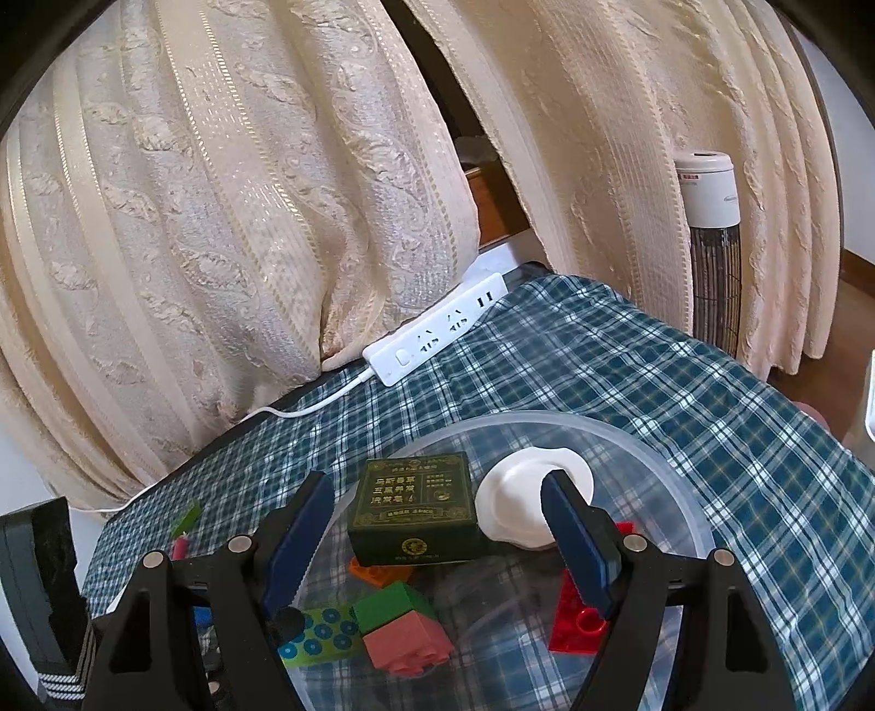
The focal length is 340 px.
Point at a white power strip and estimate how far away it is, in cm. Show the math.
Location: (420, 339)
Edges: (427, 309), (451, 342)
Size in pixels = √((451 − 427)² + (342 − 309)²) = 41 px
Real size ≈ 4.7 cm
Depth = focal length × real size ÷ size in pixels = 340 × 4.7 ÷ 41 = 39.0 cm
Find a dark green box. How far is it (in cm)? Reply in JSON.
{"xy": [414, 514], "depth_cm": 16.1}
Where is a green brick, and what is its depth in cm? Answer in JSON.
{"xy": [396, 598], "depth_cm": 14.5}
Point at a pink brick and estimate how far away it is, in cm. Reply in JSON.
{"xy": [408, 645], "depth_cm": 12.0}
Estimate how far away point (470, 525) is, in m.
0.152
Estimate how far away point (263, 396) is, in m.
0.475
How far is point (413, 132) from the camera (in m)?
0.254
